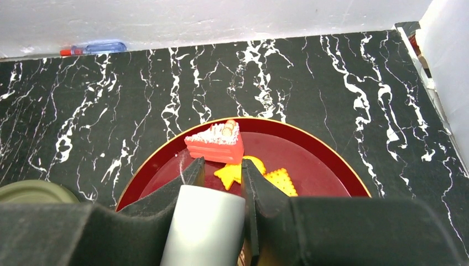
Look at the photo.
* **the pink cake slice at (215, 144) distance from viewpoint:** 286 millimeters.
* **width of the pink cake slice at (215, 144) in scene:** 44 millimeters.
